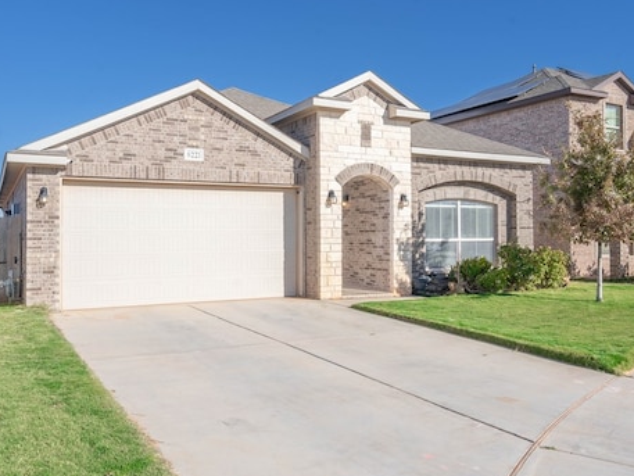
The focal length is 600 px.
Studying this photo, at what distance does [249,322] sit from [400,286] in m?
5.43

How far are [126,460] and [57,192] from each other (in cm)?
855

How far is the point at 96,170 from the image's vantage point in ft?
39.3

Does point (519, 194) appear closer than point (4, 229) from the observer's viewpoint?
No

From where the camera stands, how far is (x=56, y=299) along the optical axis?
11788 mm

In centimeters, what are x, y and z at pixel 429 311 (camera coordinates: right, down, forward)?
(218, 142, 1165)

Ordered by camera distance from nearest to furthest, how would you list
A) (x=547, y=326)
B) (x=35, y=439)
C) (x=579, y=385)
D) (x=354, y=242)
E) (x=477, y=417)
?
(x=35, y=439) → (x=477, y=417) → (x=579, y=385) → (x=547, y=326) → (x=354, y=242)

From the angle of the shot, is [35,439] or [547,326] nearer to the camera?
[35,439]

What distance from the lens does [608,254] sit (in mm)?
20879

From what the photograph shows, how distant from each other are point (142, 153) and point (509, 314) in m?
8.07

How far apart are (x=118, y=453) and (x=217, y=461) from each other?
2.38ft

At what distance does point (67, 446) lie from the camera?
457 centimetres

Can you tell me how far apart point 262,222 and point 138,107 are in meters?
3.87

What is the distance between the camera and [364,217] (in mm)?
15956

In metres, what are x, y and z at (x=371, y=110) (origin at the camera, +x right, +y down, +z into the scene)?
(1.32, -3.11, 14.45)

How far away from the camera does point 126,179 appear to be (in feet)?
40.5

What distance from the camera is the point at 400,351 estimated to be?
8.56 metres

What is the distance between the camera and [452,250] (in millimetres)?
16628

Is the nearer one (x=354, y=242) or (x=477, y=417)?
(x=477, y=417)

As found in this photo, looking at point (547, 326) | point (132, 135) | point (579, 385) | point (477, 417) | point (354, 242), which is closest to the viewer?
point (477, 417)

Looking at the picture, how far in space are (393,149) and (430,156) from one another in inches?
56.3

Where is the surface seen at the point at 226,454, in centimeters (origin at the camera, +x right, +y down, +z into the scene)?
(-70, 167, 466)

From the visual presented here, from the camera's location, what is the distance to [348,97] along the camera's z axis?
14046mm
